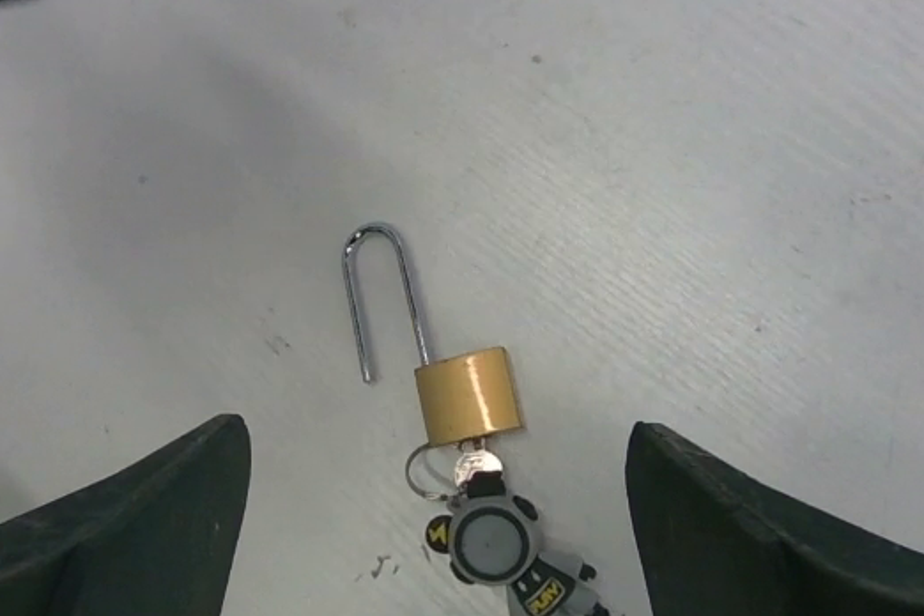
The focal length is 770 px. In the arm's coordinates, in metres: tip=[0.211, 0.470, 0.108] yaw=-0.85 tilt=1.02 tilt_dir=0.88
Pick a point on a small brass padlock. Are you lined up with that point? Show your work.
Small brass padlock: pixel (471, 393)
Where the gripper would land if it went straight down: (520, 438)
Error right in the image ≈ -0.013 m
Error up in the image ≈ 0.014 m
Image right, in the arm's axes = (cos(yaw), sin(yaw)) = (cos(-0.85), sin(-0.85)) = (0.660, -0.751)
Image up, in the arm's axes = (-sin(yaw), cos(yaw)) = (0.751, 0.660)
Move = error right * image right + error up * image up = -0.013 * (0.660, -0.751) + 0.014 * (0.751, 0.660) = (0.002, 0.019) m
New position = tip + move = (0.211, 0.470) + (0.002, 0.019) = (0.213, 0.489) m
Distance to move = sqrt(0.002^2 + 0.019^2) = 0.019 m
Lined up (within 0.02 m)? 0.019 < 0.02, so yes
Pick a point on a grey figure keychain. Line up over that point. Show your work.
Grey figure keychain: pixel (512, 556)
Where the gripper would land if it went straight down: (520, 438)
Error right in the image ≈ 0.000 m
Error up in the image ≈ -0.033 m
Image right, in the arm's axes = (cos(yaw), sin(yaw)) = (cos(-0.85), sin(-0.85)) = (0.660, -0.751)
Image up, in the arm's axes = (-sin(yaw), cos(yaw)) = (0.751, 0.660)
Move = error right * image right + error up * image up = 0.000 * (0.660, -0.751) + (-0.033) * (0.751, 0.660) = (-0.025, -0.022) m
New position = tip + move = (0.211, 0.470) + (-0.025, -0.022) = (0.186, 0.448) m
Distance to move = sqrt((-0.025)^2 + (-0.022)^2) = 0.033 m
Already lined up (within 0.02 m)? 0.033 >= 0.02, so no
